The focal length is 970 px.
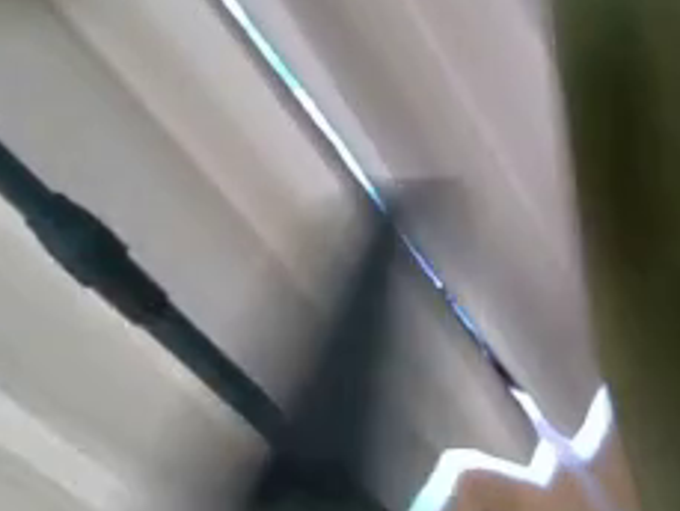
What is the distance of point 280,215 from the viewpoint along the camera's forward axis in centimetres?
85.3

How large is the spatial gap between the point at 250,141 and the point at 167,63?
0.09 metres

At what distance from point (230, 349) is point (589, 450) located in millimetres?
526

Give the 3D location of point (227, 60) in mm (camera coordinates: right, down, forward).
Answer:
(-80, -143, 733)

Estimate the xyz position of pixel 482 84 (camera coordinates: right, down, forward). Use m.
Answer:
(0.120, -0.143, 0.799)

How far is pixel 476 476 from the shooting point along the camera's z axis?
1257 mm

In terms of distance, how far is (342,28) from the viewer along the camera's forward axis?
735 mm

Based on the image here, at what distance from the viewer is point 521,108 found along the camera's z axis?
829mm

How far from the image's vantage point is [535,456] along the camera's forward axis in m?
1.21

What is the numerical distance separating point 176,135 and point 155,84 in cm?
4.9

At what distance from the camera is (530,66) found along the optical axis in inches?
31.58

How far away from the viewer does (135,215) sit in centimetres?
82.1

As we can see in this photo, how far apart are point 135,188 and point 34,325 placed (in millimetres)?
163

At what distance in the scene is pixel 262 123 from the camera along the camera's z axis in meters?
0.78

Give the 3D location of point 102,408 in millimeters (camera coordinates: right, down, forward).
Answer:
(-218, 144, 960)

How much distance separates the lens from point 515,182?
0.89m

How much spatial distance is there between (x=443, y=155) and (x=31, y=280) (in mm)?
356

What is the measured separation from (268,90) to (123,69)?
10.5 cm
